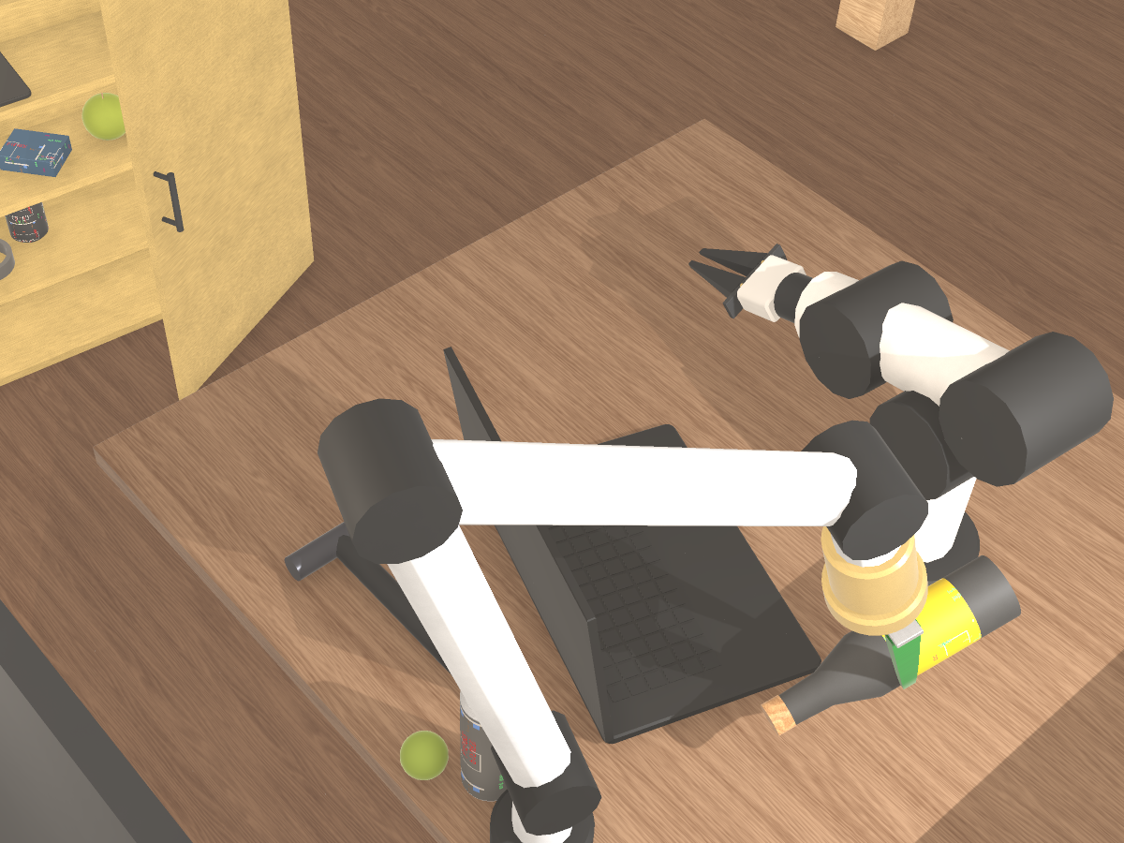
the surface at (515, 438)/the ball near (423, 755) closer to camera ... the ball near (423, 755)
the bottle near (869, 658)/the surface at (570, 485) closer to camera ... the surface at (570, 485)
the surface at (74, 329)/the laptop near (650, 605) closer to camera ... the laptop near (650, 605)
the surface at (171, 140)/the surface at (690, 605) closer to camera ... the surface at (690, 605)
